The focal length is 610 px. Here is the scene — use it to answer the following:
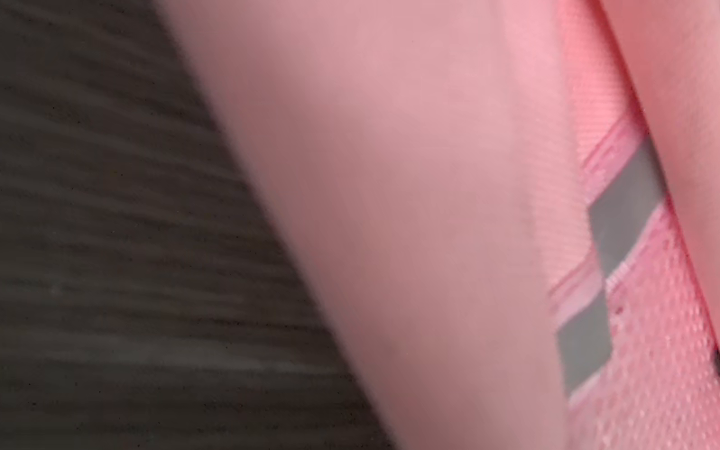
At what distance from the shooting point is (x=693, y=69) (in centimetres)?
6.7

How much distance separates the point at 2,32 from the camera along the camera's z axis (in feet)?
0.266

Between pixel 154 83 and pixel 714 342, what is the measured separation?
0.319 feet

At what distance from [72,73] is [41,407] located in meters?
0.037

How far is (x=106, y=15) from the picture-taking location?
0.085 m

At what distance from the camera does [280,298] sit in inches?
3.88

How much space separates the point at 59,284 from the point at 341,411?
43mm

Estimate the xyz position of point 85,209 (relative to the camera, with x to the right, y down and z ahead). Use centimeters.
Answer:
(-3.1, -0.2, 8.7)

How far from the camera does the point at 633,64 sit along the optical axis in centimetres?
7.2

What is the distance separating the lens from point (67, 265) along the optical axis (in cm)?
8.7

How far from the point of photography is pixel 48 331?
86mm

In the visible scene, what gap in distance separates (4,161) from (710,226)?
89 millimetres

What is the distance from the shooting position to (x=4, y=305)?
0.084m

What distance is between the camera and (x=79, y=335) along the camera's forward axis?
0.289 feet

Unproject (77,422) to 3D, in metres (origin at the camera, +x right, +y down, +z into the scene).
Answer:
(-0.032, 0.023, 0.089)

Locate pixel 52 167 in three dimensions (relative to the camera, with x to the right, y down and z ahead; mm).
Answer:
(-33, -6, 85)
